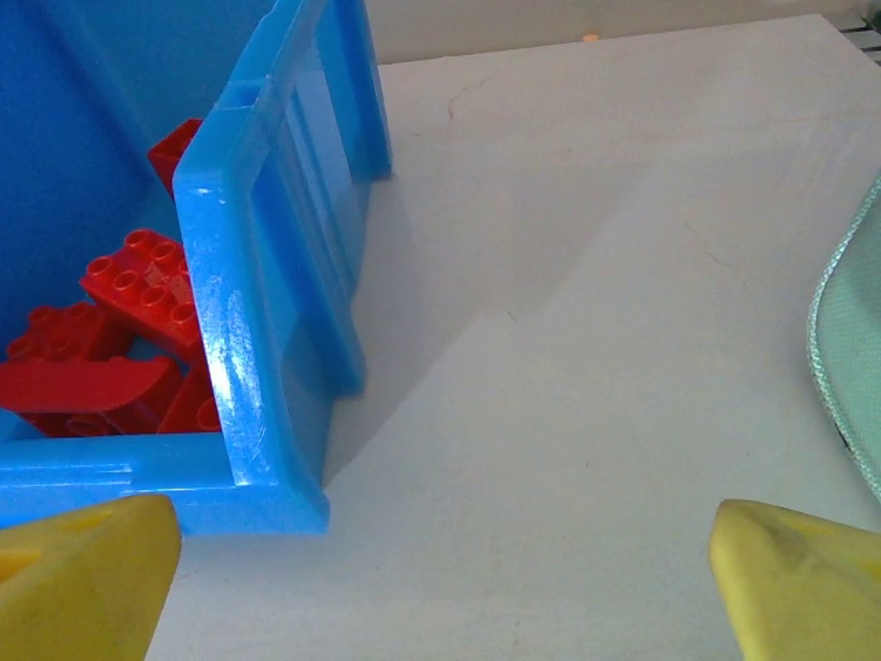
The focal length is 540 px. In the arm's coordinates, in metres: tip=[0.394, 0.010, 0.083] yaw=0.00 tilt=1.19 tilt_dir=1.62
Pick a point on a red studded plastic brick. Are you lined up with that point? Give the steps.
Red studded plastic brick: pixel (139, 282)
Where the gripper would land if lowered straight down: (471, 622)
Offset right in the image ≈ -0.106 m
Offset up in the image ≈ 0.093 m
Image right, in the arm's axes = (cos(yaw), sin(yaw)) = (cos(0.00), sin(0.00)) = (1.000, 0.000)
Image up, in the arm's axes = (-sin(yaw), cos(yaw)) = (0.000, 1.000)
Move = offset right · image right + offset up · image up = -0.106 · (1.000, 0.000) + 0.093 · (0.000, 1.000) = (-0.106, 0.093) m
Target = tip + move = (0.394, 0.010) + (-0.106, 0.093) = (0.288, 0.103) m
Distance to move = √((-0.106)² + 0.093²) = 0.141 m
Lined up (within 0.02 m)? 0.141 ≥ 0.02, so no
